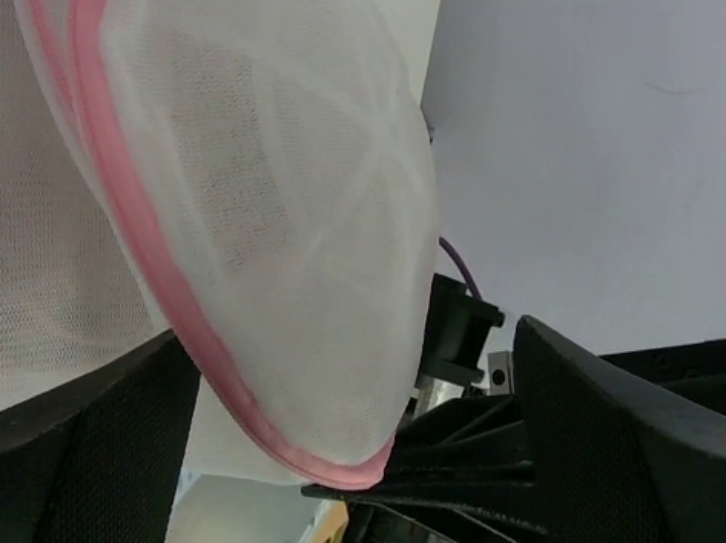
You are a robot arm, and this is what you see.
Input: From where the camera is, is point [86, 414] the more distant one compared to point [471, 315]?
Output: No
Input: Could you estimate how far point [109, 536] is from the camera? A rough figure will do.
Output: ~4 inches
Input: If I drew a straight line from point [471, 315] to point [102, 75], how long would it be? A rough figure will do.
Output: ~15 inches
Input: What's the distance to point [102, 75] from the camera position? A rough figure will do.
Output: ~5 inches
